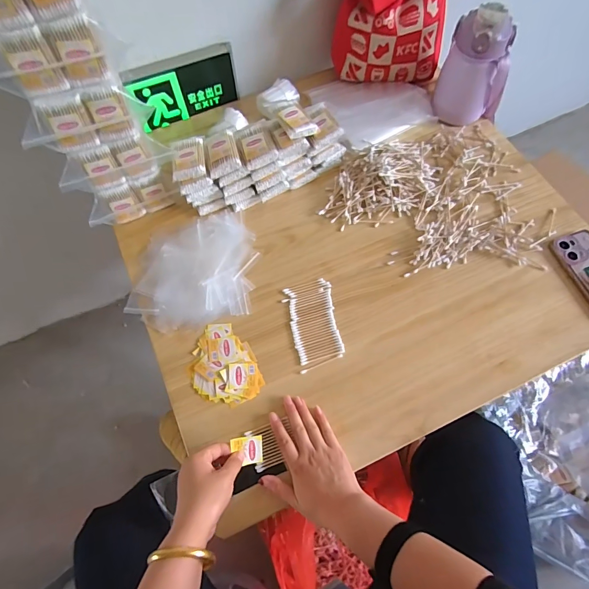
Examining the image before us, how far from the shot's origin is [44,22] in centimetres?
47.4

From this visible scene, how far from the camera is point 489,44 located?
2.170 feet

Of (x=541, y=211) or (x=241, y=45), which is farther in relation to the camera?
(x=241, y=45)

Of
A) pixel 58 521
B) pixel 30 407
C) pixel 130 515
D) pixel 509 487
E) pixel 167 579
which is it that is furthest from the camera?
pixel 30 407

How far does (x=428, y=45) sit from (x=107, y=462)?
1.291m

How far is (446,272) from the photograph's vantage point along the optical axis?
0.629m

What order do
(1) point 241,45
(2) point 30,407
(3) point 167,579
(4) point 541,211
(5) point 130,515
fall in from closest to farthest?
1. (3) point 167,579
2. (5) point 130,515
3. (4) point 541,211
4. (1) point 241,45
5. (2) point 30,407

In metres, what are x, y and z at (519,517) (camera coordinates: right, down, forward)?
(0.303, 0.303, 0.461)

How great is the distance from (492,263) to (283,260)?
1.180 feet

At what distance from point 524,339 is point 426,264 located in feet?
0.633

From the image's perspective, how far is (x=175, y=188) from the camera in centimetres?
69.3

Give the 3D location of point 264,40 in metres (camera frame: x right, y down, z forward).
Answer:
(-0.059, -0.500, 0.790)

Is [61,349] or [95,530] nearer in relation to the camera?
[95,530]

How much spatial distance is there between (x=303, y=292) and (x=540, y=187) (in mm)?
495

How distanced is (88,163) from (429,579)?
2.323 ft

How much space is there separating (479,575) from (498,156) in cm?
72.3

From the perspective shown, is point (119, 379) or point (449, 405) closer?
point (449, 405)

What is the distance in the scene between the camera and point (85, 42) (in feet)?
1.647

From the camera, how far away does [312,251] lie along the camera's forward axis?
666 millimetres

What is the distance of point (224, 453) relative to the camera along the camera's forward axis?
1.534 feet

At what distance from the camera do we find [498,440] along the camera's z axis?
528 mm

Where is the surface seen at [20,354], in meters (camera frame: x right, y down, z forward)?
(-0.809, 0.184, 1.089)

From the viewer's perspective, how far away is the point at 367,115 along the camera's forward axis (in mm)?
782
